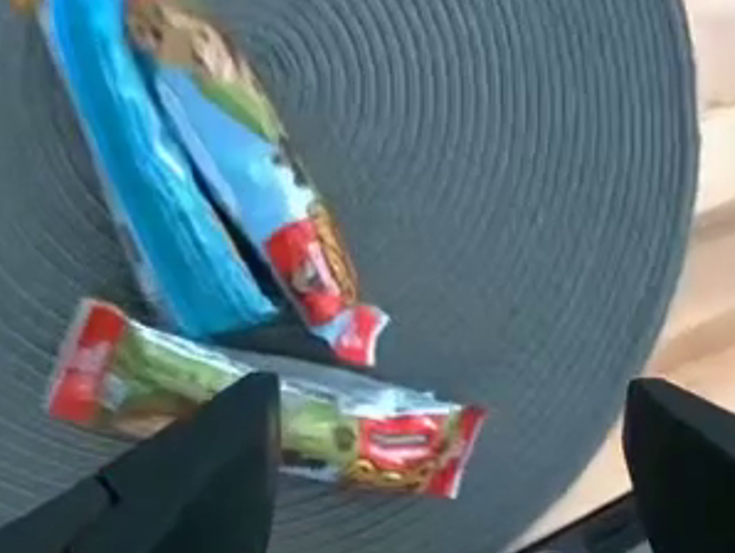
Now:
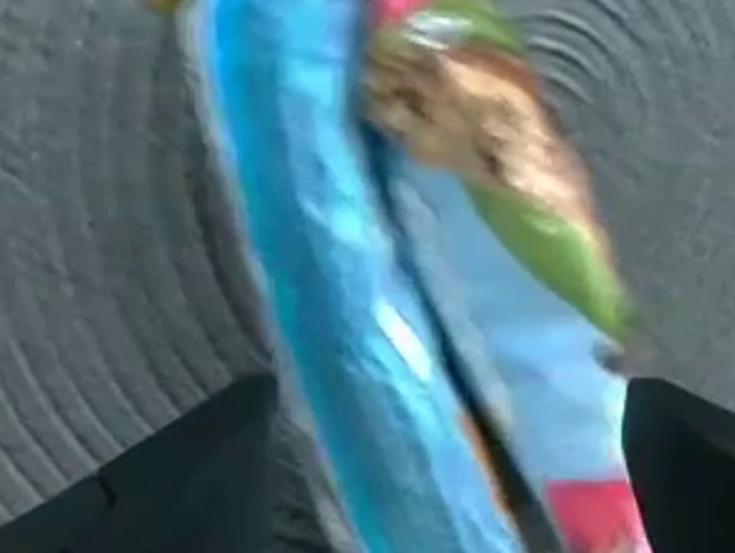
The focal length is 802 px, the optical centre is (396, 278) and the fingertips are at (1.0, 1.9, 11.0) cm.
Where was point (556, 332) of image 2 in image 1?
[249, 149]
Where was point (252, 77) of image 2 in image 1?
[75, 31]
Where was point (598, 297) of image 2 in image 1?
[267, 127]
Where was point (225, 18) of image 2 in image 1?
[59, 8]
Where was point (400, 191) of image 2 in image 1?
[158, 84]
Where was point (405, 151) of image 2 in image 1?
[156, 60]
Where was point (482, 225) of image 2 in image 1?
[201, 95]
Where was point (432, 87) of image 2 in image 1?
[164, 25]
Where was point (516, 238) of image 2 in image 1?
[220, 100]
